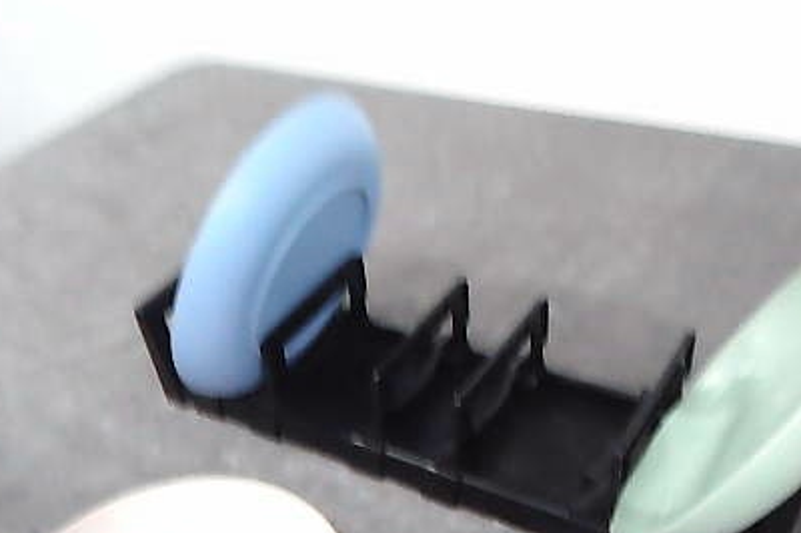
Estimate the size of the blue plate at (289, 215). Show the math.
Actual span ≈ 18.5 cm
Opposite edges: (175, 364), (367, 121)
Apparent span = sqrt((367 - 175)^2 + (364 - 121)^2) = 310 px
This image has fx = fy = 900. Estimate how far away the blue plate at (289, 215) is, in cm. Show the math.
Depth = focal length * actual span / apparent span = 900 * 18.5 / 310 = 53.7 cm
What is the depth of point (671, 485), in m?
0.46
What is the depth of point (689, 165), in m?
0.77
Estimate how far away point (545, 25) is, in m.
0.85
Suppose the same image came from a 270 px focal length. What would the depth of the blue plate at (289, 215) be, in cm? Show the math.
Depth = focal length * actual span / apparent span = 270 * 18.5 / 310 = 16.1 cm
